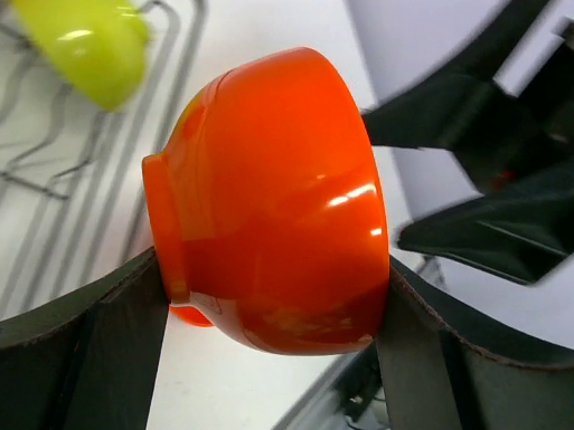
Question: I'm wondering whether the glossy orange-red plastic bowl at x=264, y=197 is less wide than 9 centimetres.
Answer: Yes

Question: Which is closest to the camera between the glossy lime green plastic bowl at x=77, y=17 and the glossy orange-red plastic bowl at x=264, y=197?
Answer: That would be the glossy orange-red plastic bowl.

